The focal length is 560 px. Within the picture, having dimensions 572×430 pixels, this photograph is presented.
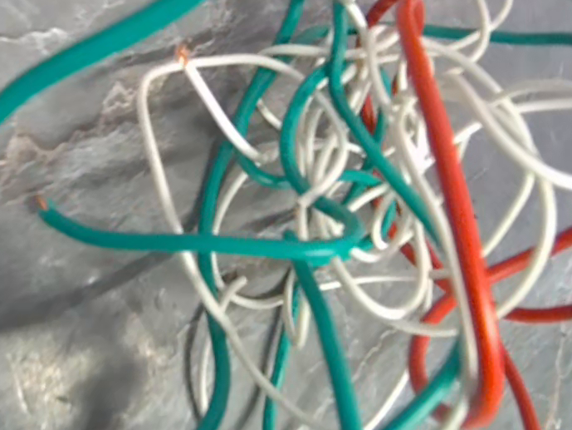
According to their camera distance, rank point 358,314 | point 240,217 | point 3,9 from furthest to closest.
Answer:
point 358,314 → point 240,217 → point 3,9

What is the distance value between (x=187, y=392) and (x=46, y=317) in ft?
0.127

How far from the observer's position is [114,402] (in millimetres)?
113

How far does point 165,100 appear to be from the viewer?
0.117m

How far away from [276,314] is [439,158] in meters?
0.069

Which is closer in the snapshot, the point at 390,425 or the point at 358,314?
the point at 390,425

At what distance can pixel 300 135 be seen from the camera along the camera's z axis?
12.8cm

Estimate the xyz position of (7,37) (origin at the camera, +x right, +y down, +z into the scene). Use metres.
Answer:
(-0.050, -0.030, 0.091)

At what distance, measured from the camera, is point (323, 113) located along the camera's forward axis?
127 millimetres

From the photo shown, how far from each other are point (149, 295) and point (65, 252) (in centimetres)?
2.2

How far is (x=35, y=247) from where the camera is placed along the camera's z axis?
9.8 cm

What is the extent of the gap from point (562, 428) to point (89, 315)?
0.713ft

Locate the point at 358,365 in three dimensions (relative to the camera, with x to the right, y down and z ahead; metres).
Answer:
(0.018, 0.038, 0.168)

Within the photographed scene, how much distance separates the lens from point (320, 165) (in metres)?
0.120

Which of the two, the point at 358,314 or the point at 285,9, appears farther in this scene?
the point at 358,314

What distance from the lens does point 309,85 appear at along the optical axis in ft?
0.385

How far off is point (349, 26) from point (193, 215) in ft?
0.167

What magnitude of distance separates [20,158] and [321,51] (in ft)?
0.232

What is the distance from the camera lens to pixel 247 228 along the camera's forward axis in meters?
0.136

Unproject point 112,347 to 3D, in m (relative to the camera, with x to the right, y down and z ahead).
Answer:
(-0.035, 0.025, 0.112)

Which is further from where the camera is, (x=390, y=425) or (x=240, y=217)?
(x=240, y=217)

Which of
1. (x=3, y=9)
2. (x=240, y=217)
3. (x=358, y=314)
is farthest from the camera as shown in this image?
(x=358, y=314)

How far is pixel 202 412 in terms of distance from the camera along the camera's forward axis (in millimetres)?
129
